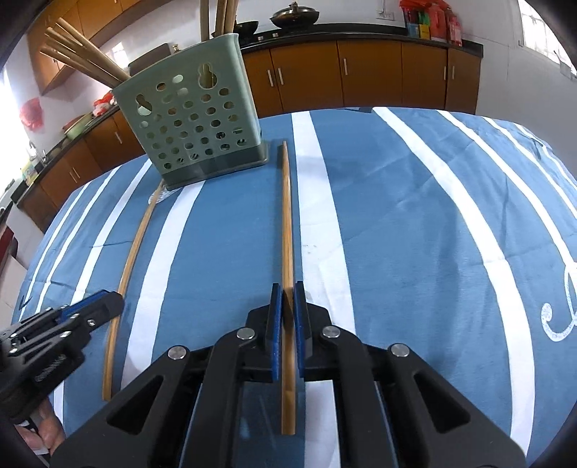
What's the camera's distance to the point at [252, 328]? 3.1 inches
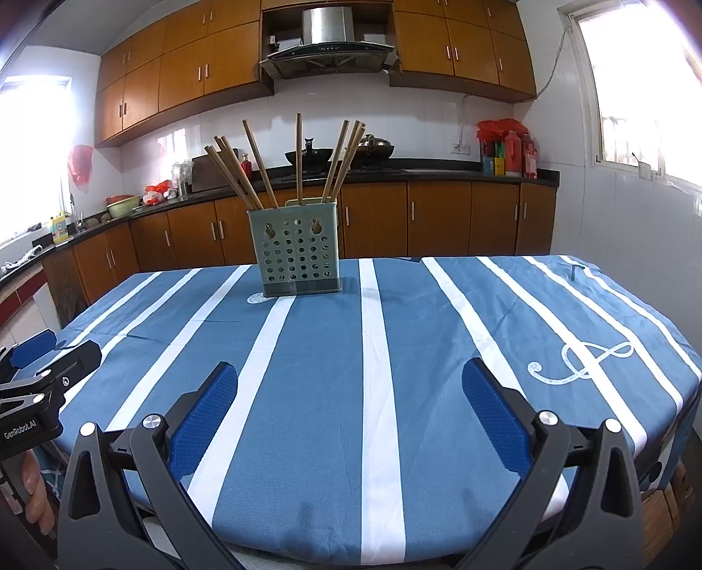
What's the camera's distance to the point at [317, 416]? 8.4 inches
